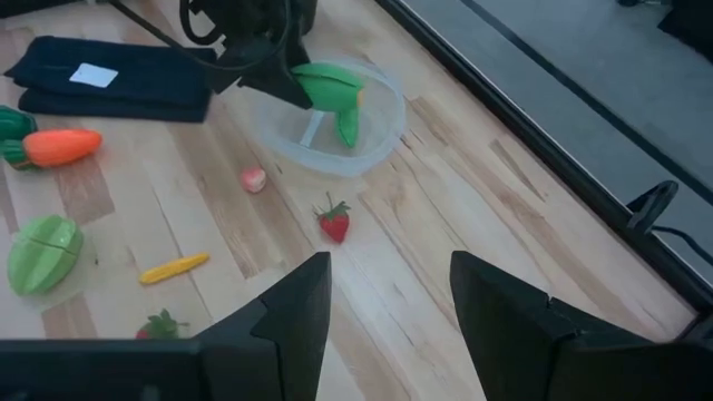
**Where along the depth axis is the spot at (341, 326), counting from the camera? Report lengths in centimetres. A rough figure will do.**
36

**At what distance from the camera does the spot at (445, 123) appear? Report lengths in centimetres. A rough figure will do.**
51

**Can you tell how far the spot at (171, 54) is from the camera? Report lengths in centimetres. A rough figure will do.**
51

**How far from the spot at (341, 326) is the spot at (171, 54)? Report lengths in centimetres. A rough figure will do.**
44

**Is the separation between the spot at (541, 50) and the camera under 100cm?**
No

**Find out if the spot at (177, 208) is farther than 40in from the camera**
No

